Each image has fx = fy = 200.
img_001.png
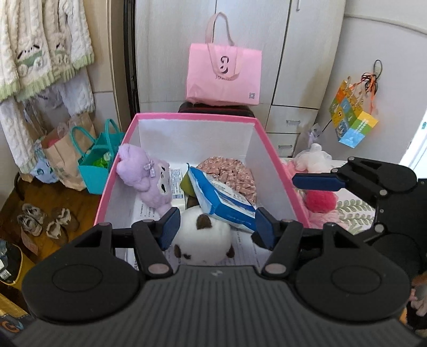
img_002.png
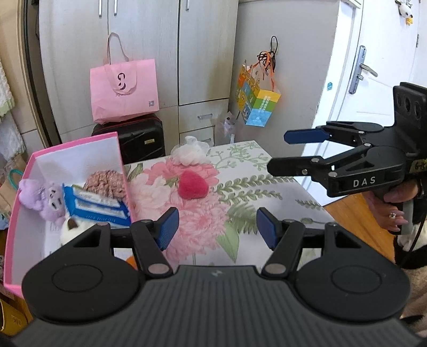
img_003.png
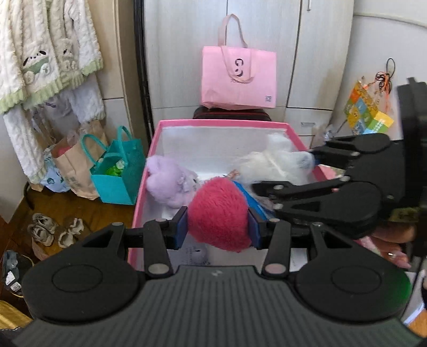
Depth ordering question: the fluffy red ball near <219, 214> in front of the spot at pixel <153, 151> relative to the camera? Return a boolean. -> true
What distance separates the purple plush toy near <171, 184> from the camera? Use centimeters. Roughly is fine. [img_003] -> 20 centimeters
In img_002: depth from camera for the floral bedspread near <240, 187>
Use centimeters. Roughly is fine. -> 42 centimeters
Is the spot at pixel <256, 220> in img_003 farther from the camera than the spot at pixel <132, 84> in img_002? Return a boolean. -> false
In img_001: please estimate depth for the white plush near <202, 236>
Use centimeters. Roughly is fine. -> 20 centimeters
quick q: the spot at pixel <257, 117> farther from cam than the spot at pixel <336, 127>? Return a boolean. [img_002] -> true
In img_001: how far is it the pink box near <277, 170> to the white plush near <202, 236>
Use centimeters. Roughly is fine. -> 13 centimeters
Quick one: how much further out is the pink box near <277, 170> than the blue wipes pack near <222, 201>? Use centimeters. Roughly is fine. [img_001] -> 3 centimeters
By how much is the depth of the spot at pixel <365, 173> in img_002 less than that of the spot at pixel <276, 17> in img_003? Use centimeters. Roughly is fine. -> 57 centimeters
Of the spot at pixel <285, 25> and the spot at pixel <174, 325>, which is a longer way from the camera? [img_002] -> the spot at pixel <285, 25>
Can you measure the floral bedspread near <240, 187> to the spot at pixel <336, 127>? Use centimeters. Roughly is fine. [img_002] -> 25 centimeters
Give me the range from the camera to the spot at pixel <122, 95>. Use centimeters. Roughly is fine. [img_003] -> 95 centimeters
